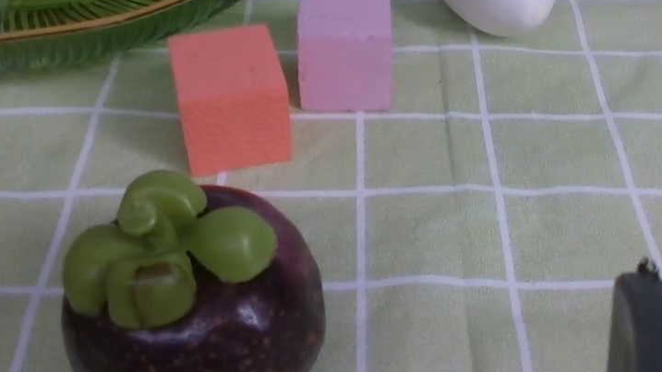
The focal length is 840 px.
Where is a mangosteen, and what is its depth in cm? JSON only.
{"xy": [191, 276], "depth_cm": 19.1}
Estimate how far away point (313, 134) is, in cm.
30.6
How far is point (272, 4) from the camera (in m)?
0.364
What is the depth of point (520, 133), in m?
0.311
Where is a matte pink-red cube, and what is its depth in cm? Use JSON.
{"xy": [343, 18], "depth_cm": 29.8}
